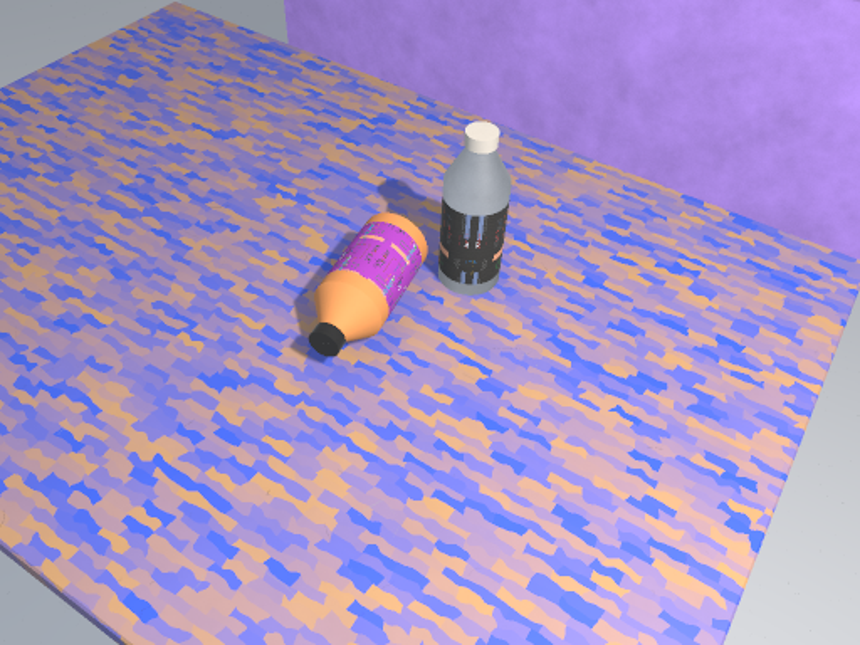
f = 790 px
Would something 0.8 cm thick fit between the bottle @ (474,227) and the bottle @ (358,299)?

Yes

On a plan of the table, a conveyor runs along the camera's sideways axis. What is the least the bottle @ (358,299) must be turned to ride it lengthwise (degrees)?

67

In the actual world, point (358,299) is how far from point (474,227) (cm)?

12.7

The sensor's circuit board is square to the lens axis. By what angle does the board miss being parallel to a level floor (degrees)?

43

